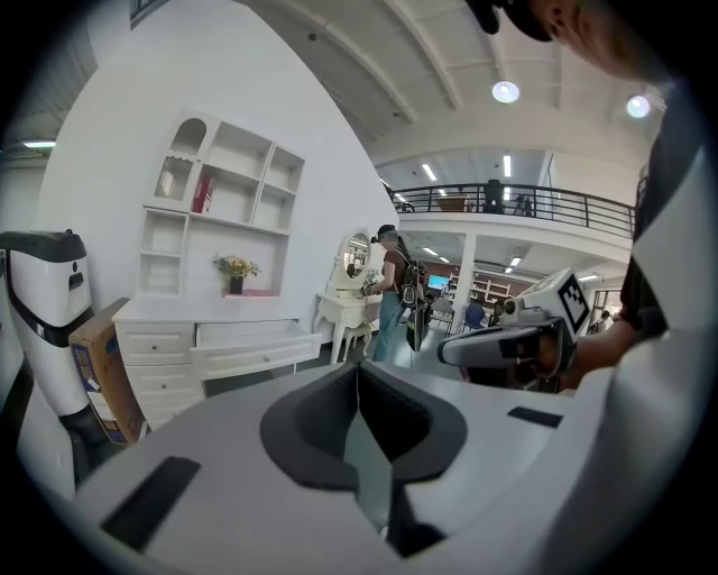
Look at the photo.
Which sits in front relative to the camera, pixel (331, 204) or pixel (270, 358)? Pixel (270, 358), it seems.
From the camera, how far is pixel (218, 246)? 1.05 m, roughly.
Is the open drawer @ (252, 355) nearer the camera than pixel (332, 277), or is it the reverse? Closer: the open drawer @ (252, 355)
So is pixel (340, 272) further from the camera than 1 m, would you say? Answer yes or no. yes
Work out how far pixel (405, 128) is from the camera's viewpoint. Its depth is about 4.30 m.
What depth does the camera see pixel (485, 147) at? 3.17 m, roughly.
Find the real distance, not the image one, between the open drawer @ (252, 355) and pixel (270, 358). Looks like 0.09 m.
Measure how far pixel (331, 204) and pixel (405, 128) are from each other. Approximately 5.30 m.
